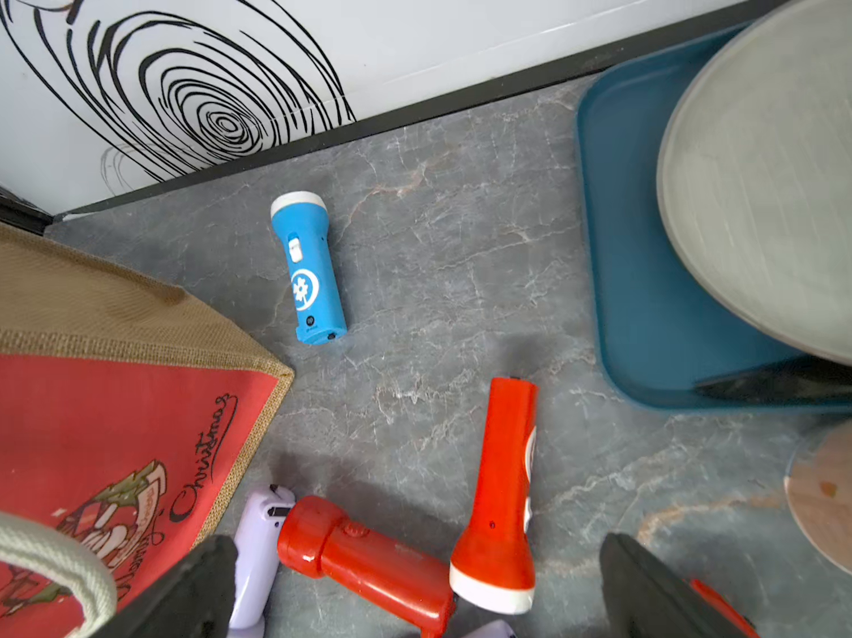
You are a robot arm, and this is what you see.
Direction in the image for moving the grey plate at (829, 177) to the red flashlight? Choose up or down.
A. up B. down
Answer: B.
To place the teal tray at (640, 293) at the grey plate at (829, 177), would a person move it down or up in the picture?
A. down B. up
Answer: B.
Which lateral direction should the end effector move to get clear of the teal tray at (640, 293)?
A. left B. right
Answer: A.
Horizontally in the image, is the red flashlight on the left or the right of the teal tray at (640, 293)?
A. right B. left
Answer: B.
From the camera's view, is the grey plate at (829, 177) to the right of my hand?
A. No B. Yes
Answer: B.
